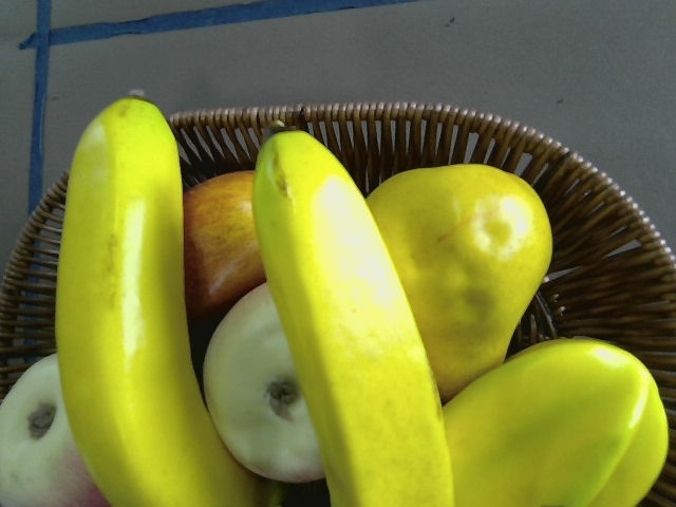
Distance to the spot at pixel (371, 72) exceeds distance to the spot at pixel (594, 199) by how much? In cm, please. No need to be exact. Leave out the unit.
6
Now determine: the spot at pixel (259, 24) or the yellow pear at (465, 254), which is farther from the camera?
spot at pixel (259, 24)
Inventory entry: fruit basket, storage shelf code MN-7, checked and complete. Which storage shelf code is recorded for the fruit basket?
Shelf code MN-7.
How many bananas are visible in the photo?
Two bananas.
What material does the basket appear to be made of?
The basket appears to be made of woven brown wicker.
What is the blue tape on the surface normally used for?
Such tape is normally used for masking or marking out areas on a surface.
